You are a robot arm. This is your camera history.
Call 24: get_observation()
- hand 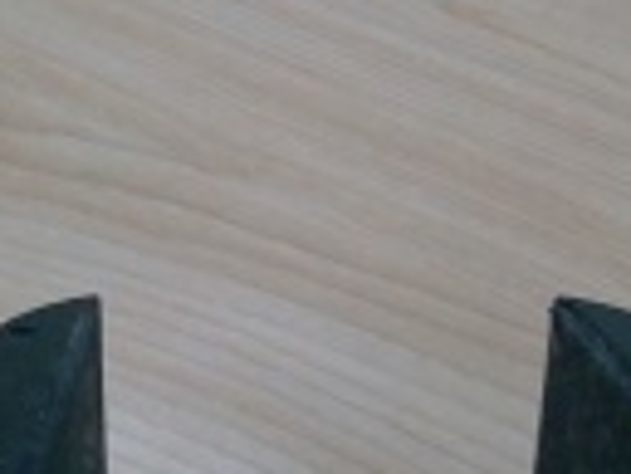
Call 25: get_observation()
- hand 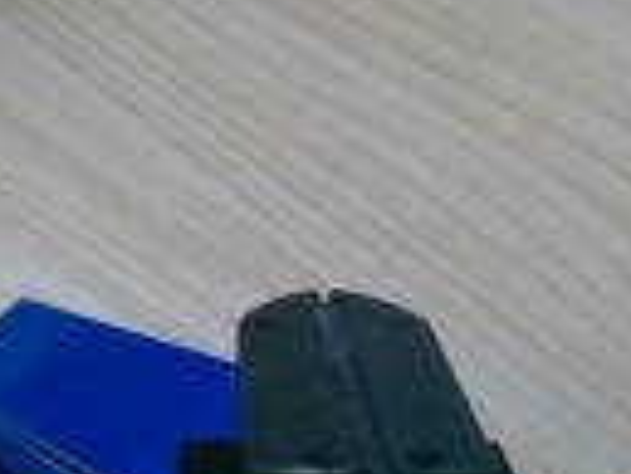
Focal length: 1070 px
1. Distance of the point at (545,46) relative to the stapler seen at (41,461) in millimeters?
176
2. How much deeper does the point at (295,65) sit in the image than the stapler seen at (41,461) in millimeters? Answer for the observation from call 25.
112
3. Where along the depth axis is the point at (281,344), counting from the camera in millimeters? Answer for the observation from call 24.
220
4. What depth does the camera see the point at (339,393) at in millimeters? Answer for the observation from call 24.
212
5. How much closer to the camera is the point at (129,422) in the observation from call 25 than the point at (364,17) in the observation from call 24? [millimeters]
121
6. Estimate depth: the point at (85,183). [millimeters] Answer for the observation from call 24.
253
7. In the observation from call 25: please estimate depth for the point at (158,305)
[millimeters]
231
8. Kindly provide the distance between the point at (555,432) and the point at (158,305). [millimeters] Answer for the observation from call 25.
87
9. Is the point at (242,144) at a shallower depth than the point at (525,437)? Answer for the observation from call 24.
No
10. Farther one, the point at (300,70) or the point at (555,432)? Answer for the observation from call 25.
point at (300,70)
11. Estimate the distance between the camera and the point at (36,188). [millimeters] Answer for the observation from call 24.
251
